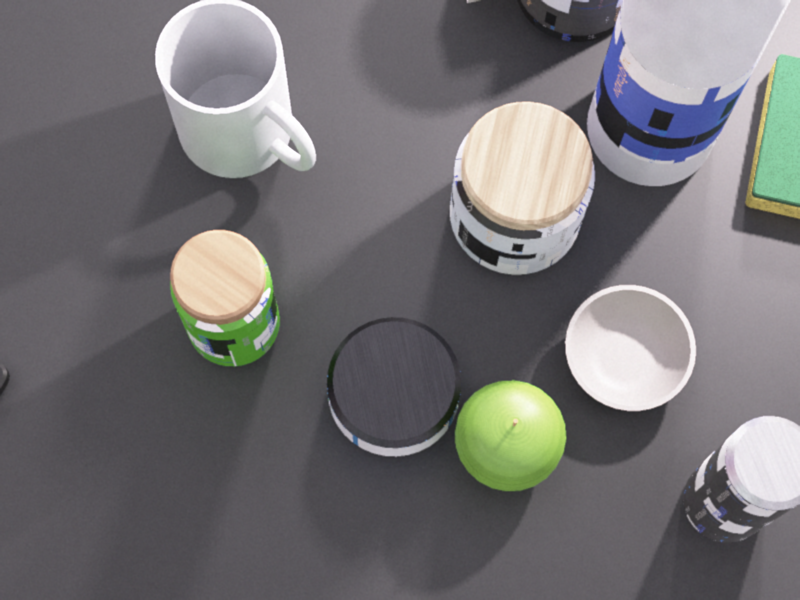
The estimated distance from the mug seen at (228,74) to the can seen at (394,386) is 25.8 cm.
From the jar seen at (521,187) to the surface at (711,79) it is 13.2 cm.
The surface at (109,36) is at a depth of 107.0 cm.
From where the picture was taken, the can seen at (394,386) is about 96.2 cm away.
